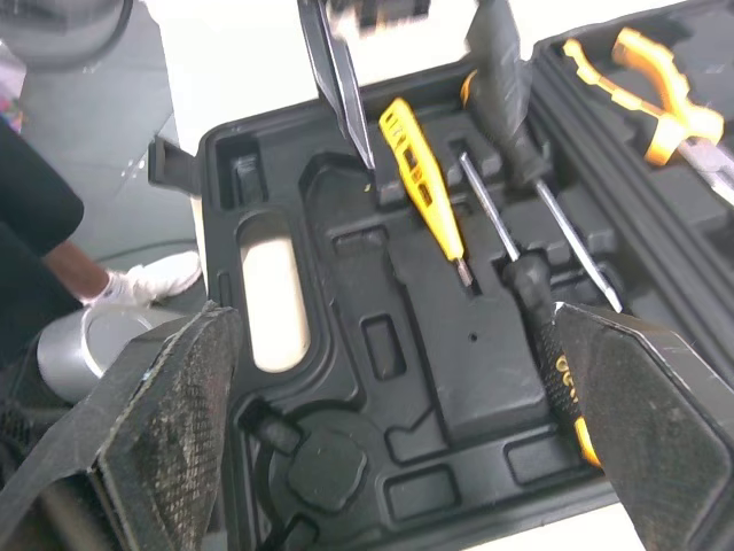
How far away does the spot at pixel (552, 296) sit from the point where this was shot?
About 18.6 centimeters from the camera.
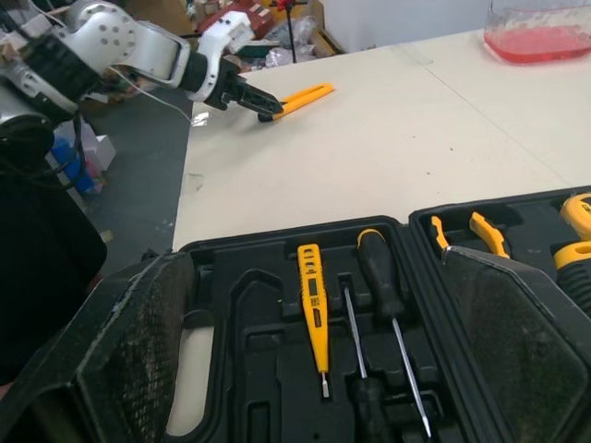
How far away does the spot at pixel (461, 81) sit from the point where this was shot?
About 56.3 centimeters from the camera.
